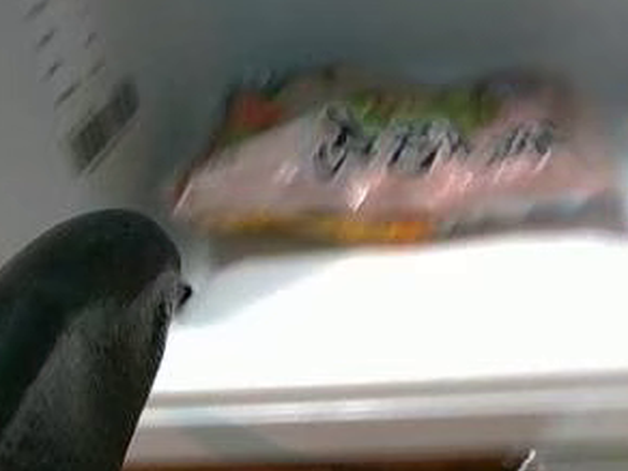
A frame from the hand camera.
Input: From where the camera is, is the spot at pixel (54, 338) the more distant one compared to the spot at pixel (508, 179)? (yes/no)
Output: no
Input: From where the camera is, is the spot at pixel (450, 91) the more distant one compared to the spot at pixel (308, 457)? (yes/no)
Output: yes
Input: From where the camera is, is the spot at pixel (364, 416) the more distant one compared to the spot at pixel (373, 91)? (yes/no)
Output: no
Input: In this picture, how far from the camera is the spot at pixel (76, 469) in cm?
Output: around 7.9 centimetres
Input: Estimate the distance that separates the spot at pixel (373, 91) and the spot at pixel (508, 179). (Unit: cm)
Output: around 7.0 centimetres
